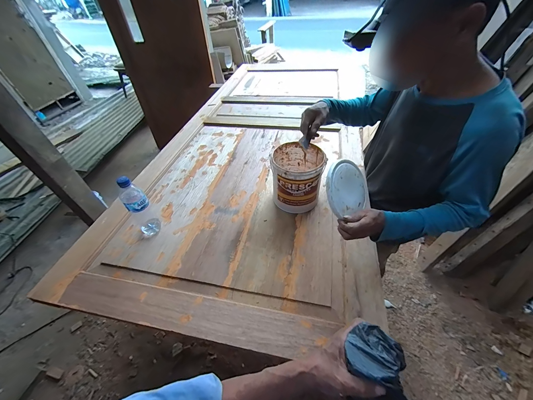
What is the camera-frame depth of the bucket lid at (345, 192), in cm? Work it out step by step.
Opposite edges: (342, 159), (342, 218)
True span across the view: about 16.5 cm
Span in the image = 218 - 159 = 59 px
Focal length: about 220 px
Distance = focal length * true span / span in the image = 220 * 16.5 / 59 = 61.5 cm
